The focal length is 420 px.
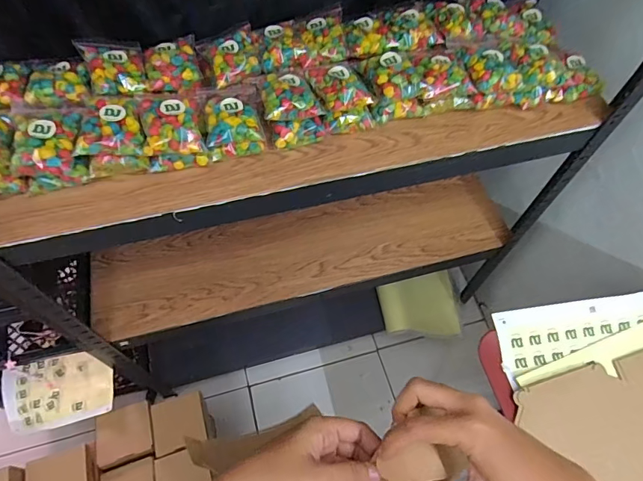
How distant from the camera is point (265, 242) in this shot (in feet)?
3.103

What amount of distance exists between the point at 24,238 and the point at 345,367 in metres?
1.009

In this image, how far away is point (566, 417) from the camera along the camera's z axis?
61.4 centimetres

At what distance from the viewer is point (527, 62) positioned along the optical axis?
0.610 meters

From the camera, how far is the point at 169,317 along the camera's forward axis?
86.6 centimetres

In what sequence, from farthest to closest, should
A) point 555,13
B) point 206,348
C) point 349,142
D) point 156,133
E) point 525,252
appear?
point 206,348, point 525,252, point 555,13, point 349,142, point 156,133

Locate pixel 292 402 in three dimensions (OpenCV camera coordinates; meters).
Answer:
(-0.088, 0.494, 1.294)

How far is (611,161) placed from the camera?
0.796 meters

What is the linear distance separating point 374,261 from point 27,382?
87.1 cm

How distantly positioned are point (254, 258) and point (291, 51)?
456 mm

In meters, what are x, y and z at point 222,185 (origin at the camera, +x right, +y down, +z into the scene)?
(-0.133, -0.074, 0.567)

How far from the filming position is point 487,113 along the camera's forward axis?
638 millimetres

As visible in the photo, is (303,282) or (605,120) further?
(303,282)

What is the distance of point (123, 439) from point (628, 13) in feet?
4.224

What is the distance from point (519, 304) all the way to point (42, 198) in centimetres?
104.9

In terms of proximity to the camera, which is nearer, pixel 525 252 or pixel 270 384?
pixel 525 252

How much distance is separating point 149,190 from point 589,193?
82.8 cm

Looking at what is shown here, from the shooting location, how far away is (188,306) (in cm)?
87.4

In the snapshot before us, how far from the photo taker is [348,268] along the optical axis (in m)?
0.928

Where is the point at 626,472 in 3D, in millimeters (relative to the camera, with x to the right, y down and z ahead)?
(425, 323, 590)

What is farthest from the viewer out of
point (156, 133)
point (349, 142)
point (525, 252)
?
point (525, 252)

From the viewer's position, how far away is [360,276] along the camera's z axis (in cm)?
92.2
